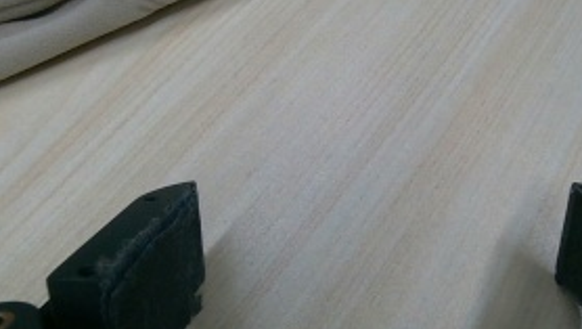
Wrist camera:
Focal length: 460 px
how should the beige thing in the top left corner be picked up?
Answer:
gently pinch its edge
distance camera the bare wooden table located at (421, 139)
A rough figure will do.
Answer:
Approx. 12 cm
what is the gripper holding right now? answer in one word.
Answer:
nothing
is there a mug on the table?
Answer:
no, there's no mug in view.
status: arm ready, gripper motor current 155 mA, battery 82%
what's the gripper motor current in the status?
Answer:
the gripper motor current is 155 mA.
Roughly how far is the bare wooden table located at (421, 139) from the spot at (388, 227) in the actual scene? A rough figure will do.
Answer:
Approx. 3 cm
